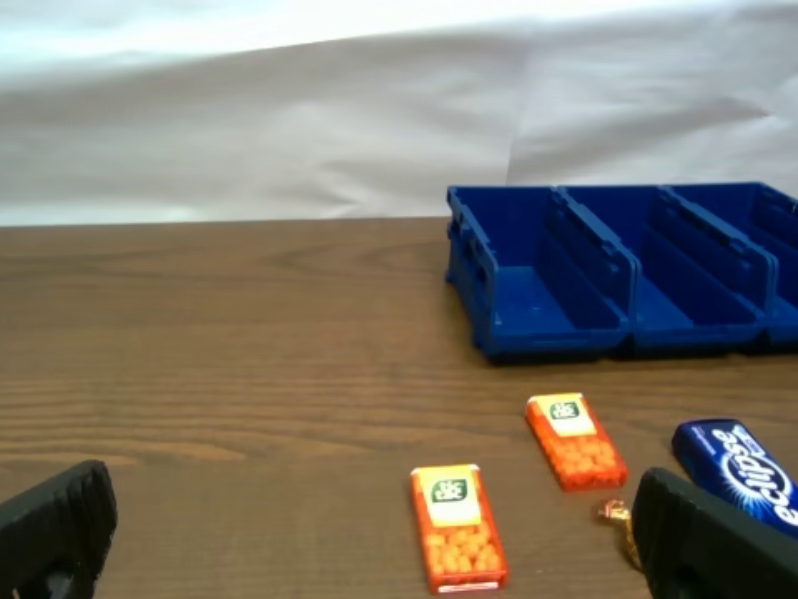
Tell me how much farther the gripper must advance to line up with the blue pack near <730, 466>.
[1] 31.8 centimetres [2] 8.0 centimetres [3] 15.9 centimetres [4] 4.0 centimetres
3
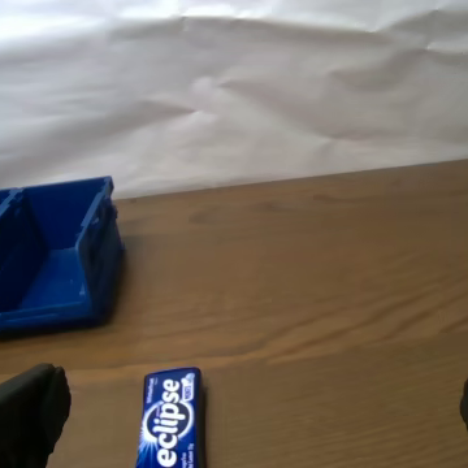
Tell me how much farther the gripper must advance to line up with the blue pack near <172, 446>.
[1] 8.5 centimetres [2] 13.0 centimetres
1
